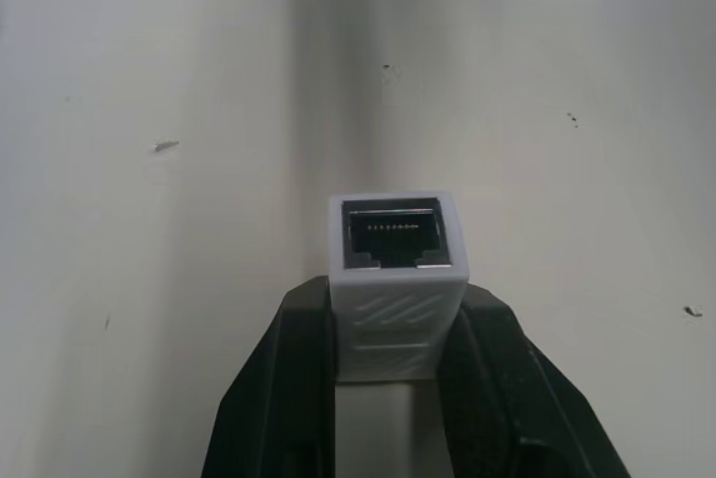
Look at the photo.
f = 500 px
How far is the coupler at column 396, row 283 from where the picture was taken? Approximately 7.3 cm.
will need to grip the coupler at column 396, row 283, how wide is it Probably around 2.0 cm.
